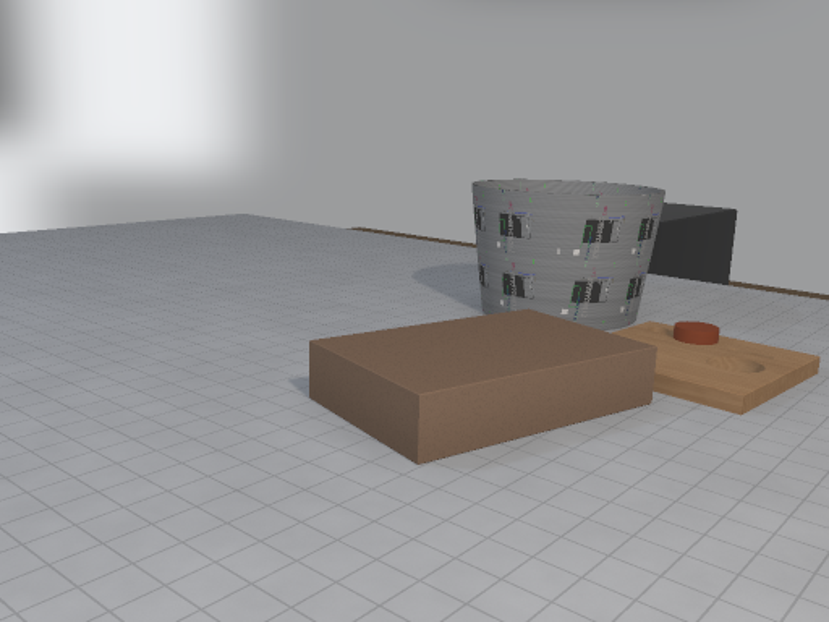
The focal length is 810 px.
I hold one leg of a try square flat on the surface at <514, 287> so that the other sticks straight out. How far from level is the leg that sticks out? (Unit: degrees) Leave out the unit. 8
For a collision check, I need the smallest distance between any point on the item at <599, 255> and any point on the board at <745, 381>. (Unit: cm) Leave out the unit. 4
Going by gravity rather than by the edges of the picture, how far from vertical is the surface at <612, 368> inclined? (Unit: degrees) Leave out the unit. 0
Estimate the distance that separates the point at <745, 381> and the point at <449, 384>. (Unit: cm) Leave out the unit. 28
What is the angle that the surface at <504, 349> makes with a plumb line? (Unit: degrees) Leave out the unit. 90
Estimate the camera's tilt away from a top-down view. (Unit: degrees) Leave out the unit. 77
